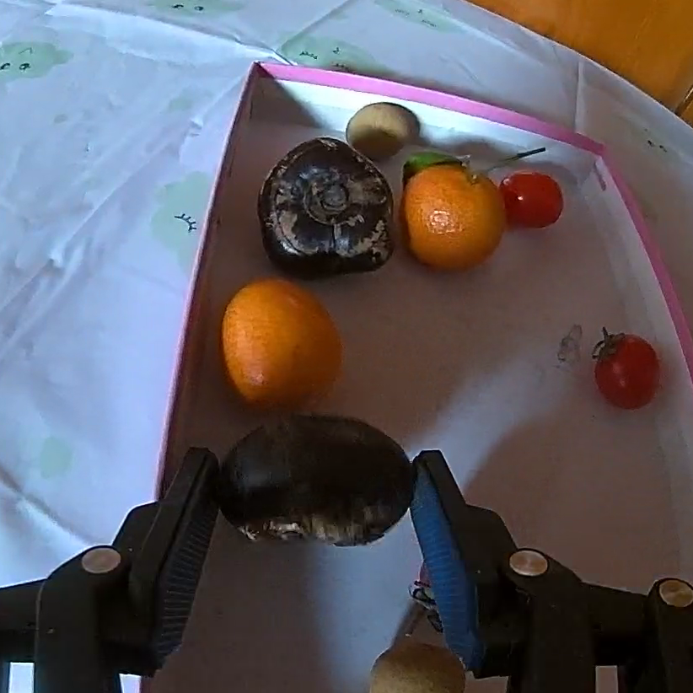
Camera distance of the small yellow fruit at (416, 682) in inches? about 4.1 in
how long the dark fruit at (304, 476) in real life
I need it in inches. about 1.6 in
